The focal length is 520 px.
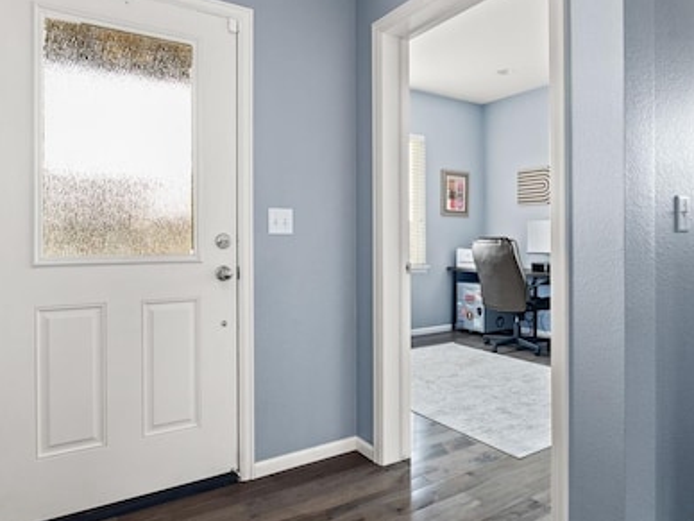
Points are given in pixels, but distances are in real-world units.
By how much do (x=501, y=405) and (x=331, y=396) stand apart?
4.20 ft

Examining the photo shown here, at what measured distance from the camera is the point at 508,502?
2.06 m

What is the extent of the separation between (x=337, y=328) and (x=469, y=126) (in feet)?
14.4

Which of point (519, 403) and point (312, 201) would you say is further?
point (519, 403)

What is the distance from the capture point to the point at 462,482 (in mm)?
2248

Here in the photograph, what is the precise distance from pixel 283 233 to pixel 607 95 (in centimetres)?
151

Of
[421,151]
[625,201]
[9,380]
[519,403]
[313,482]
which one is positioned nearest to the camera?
[625,201]

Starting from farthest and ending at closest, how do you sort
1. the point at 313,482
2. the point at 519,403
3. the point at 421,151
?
the point at 421,151
the point at 519,403
the point at 313,482

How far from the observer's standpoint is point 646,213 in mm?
1388

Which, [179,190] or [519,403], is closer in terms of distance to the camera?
[179,190]

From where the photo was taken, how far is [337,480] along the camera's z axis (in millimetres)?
2329

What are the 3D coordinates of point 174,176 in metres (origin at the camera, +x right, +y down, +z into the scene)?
(-0.69, -0.35, 2.20)

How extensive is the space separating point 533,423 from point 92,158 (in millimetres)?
2565

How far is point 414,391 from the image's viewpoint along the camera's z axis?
3.62m

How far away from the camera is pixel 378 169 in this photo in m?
2.45

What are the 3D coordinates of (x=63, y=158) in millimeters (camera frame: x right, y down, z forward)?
(-1026, -375, 2011)

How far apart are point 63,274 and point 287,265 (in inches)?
34.6

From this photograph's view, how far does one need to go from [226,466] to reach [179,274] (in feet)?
2.84

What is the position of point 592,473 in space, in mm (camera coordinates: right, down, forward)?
(710, 612, 1434)

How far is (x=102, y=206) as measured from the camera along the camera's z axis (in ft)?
6.83

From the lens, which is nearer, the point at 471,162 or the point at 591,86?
the point at 591,86

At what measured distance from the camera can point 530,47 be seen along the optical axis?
4.33m

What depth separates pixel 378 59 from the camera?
95.8 inches
